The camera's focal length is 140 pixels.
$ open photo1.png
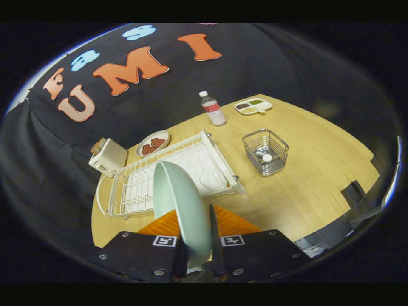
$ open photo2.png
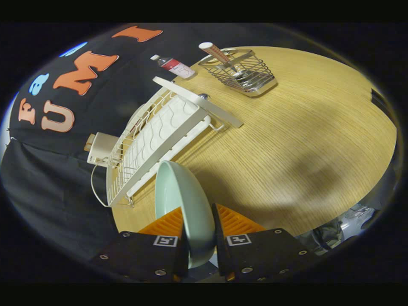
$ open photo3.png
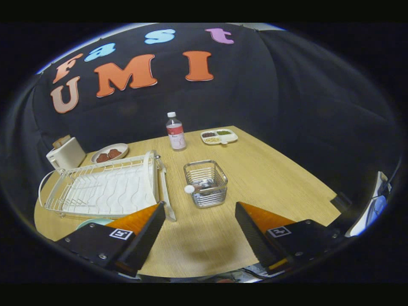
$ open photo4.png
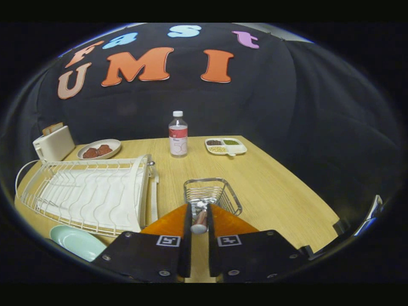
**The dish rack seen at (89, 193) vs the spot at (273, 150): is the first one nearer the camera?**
yep

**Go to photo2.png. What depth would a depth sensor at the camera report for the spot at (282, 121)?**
about 6.3 inches

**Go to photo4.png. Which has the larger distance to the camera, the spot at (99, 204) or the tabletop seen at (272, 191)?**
the tabletop seen at (272, 191)

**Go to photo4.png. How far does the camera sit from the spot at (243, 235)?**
about 2.9 inches

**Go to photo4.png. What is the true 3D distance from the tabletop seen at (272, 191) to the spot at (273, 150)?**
about 22.9 inches

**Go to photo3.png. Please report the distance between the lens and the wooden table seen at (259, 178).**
about 15.0 inches

